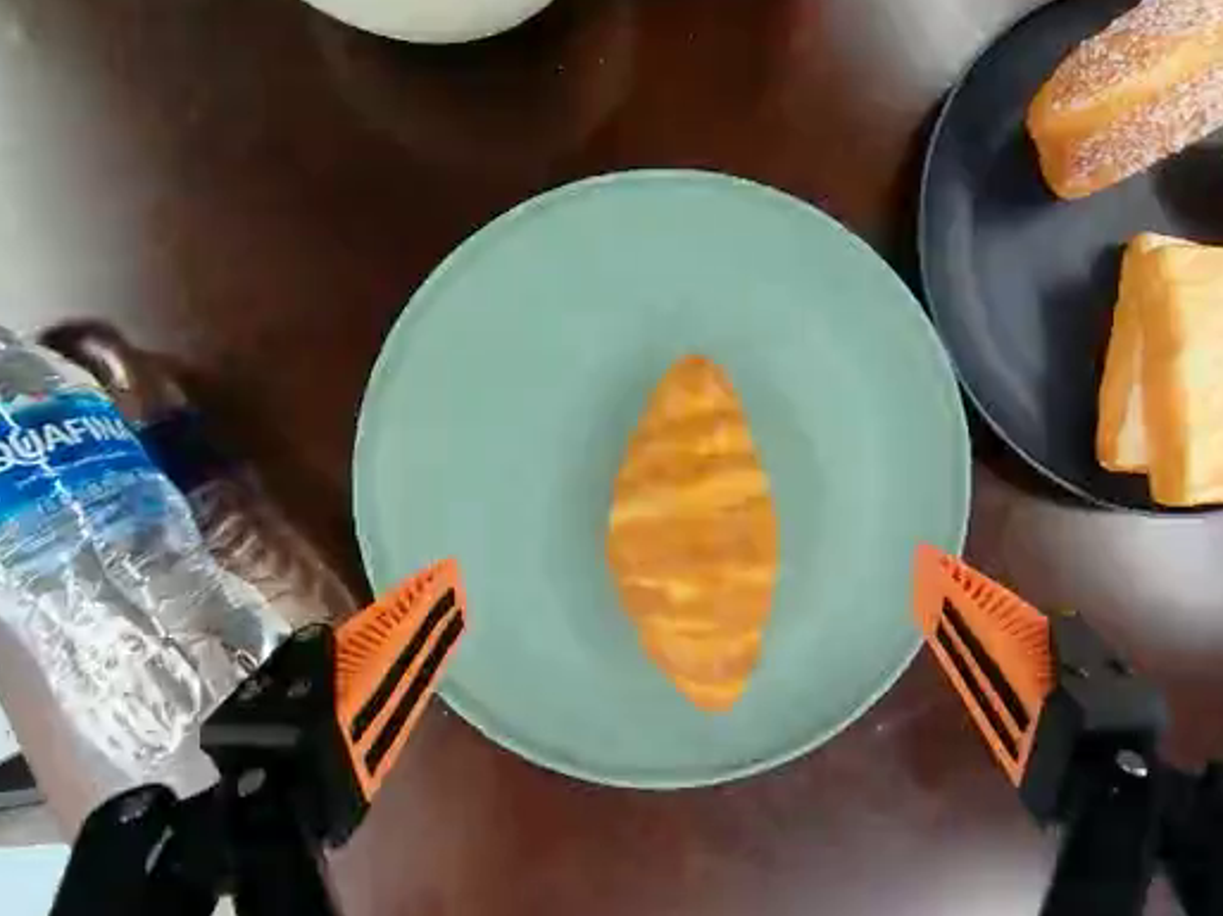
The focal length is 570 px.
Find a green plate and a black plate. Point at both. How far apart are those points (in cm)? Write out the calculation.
Green plate: pixel (519, 367), depth ≈ 24.0 cm
Black plate: pixel (1017, 260), depth ≈ 26.9 cm
Difference across the image ≈ 23.2 cm
Depth difference = 26.9 - 24.0 = 2.9 cm
Total distance = √(difference across the image² + depth difference²) = √(23.2² + 2.9²) = 23.4 cm
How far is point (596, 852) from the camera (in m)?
0.249
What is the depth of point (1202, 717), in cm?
27.7
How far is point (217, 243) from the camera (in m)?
0.238
